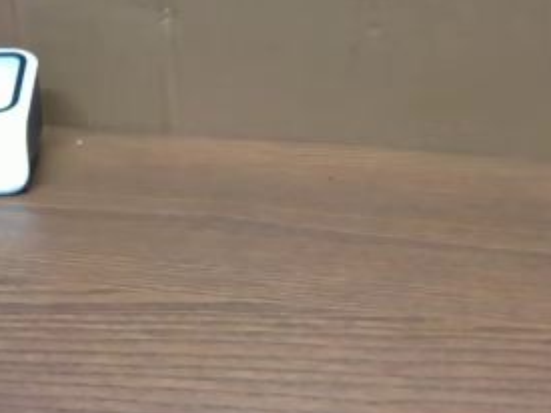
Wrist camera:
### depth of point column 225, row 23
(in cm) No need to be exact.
I'd estimate 59 centimeters.

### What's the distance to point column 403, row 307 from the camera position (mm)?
Roughly 413 millimeters.

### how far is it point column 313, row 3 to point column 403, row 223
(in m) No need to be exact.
approx 0.22 meters

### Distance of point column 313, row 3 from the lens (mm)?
It's roughly 570 millimeters from the lens.

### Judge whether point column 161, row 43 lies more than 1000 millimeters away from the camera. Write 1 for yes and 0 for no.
0

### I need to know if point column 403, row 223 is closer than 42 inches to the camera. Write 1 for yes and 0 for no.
1

